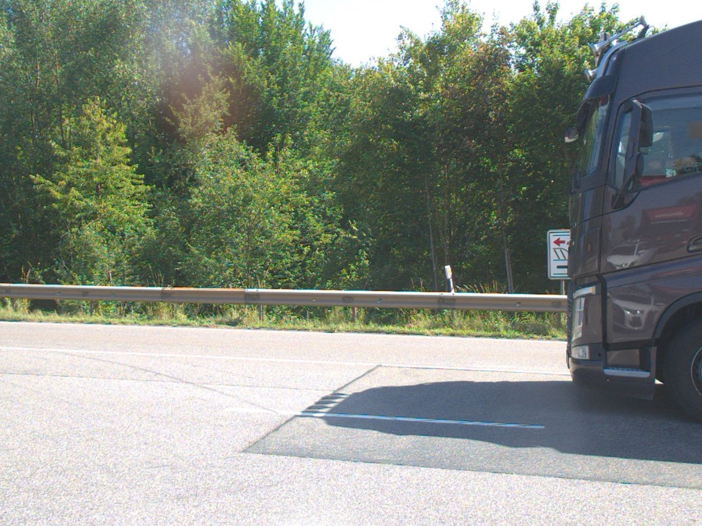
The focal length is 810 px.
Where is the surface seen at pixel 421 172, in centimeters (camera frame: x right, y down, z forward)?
(175, -216, 2030)

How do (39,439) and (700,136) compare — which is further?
(700,136)

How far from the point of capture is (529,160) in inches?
824

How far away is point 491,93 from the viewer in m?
18.9

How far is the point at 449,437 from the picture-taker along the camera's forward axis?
6846mm

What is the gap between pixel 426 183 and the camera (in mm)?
20403

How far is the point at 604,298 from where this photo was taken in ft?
25.5

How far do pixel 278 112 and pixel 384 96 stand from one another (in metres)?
14.3

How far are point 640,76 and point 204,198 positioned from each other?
18.6 m

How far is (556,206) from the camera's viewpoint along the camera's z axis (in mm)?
21986

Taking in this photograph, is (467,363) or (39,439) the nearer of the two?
(39,439)

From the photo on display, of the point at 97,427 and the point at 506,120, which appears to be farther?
the point at 506,120

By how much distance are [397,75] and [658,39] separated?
14170 millimetres

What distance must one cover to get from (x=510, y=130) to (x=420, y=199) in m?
2.78

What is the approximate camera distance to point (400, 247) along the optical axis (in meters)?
23.2

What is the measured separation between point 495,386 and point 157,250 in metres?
18.3

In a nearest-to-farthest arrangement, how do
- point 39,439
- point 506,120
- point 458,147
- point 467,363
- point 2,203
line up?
point 39,439 < point 467,363 < point 458,147 < point 506,120 < point 2,203

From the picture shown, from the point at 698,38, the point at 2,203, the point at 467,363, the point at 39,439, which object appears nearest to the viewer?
the point at 39,439

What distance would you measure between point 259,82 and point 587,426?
2752 cm

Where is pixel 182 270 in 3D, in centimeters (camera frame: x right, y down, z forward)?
(-525, 22, 2529)

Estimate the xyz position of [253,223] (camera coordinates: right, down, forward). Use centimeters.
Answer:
(-296, -114, 2454)

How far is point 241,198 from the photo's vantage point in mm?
24919

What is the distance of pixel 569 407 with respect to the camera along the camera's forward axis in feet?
27.1
